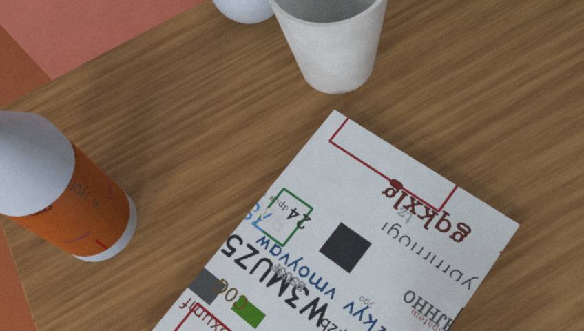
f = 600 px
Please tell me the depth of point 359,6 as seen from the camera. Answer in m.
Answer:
~0.468m
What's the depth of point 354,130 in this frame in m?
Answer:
~0.451m
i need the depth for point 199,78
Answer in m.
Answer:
~0.507m
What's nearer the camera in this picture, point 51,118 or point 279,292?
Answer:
point 279,292
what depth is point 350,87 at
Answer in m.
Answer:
~0.475m
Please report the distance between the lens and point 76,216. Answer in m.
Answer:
~0.384m
